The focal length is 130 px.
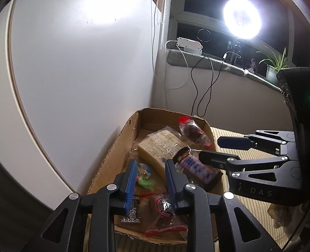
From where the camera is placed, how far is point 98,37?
13.1 cm

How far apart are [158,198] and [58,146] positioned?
14.2 cm

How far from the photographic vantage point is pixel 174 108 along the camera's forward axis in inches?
28.14

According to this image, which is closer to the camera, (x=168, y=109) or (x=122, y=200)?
(x=122, y=200)

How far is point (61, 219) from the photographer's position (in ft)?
0.128

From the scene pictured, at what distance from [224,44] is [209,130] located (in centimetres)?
141.9

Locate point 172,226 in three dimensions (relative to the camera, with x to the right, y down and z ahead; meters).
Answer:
(0.024, 0.130, 0.128)

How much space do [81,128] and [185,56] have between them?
1.905ft

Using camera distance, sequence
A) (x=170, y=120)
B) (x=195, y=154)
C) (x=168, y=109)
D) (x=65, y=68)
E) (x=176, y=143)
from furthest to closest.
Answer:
(x=168, y=109), (x=170, y=120), (x=176, y=143), (x=195, y=154), (x=65, y=68)

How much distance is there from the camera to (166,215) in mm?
133

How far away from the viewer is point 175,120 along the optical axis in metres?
0.309

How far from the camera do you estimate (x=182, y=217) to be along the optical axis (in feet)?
0.466

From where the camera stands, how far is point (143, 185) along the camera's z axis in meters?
0.196

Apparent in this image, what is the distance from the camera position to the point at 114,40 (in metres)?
0.175

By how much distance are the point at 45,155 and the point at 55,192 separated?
4.4 centimetres

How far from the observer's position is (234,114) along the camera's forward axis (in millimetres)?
647

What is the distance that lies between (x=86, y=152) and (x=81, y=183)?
0.161ft

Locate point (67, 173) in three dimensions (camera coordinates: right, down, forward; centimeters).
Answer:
(-10.9, 5.9, 12.5)

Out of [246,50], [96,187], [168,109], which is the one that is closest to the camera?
[96,187]

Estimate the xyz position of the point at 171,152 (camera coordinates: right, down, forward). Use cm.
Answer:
(2.9, 4.9, 22.9)

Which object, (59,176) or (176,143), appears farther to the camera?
(176,143)

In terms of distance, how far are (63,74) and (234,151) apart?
389mm
